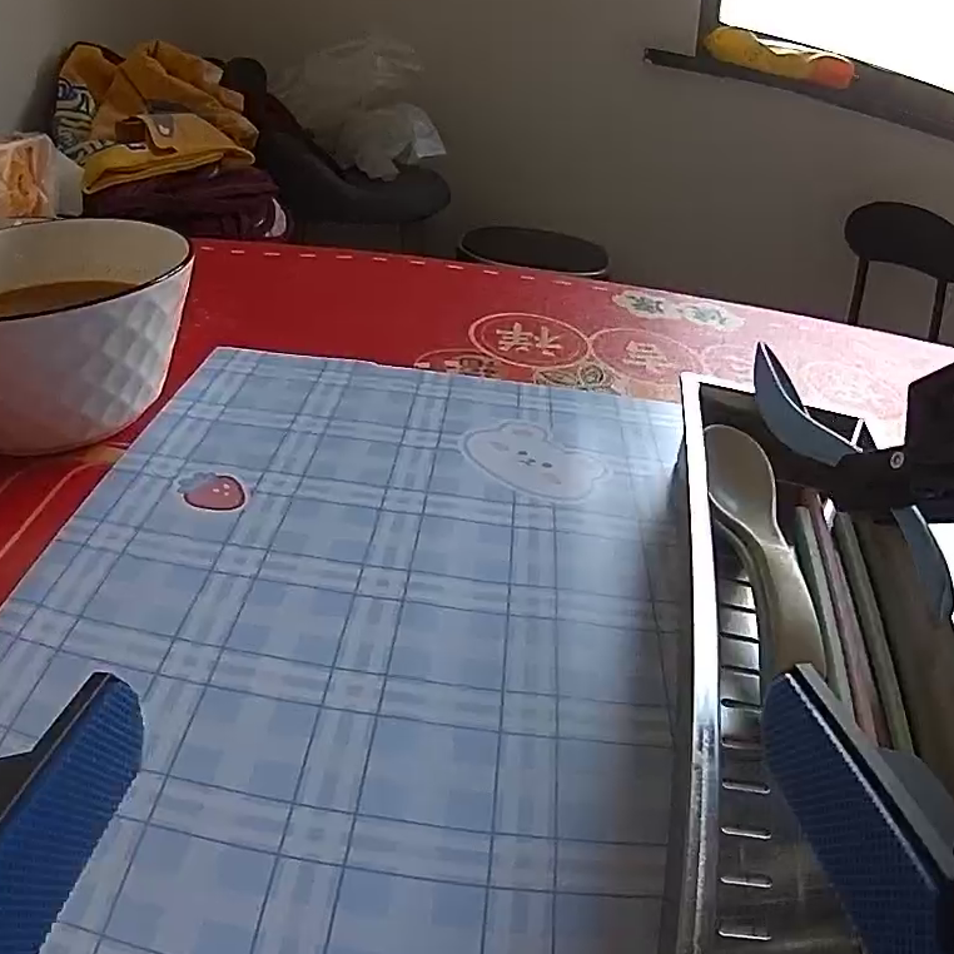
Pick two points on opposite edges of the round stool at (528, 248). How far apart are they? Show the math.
Actual size ≈ 22.5 cm
Edge pixels: (461, 240), (607, 258)
Apparent size = √((607 - 461)² + (258 - 240)²) = 147 px
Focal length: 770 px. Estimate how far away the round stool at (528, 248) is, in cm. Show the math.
Distance from the camera = focal length · actual size / apparent size = 770 · 22.5 / 147 = 117.9 cm
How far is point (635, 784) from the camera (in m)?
0.194
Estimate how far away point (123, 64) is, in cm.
80.6
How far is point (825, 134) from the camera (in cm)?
111.8
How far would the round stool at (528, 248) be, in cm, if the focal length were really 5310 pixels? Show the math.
Distance from the camera = focal length · actual size / apparent size = 5310 · 22.5 / 147 = 812.8 cm
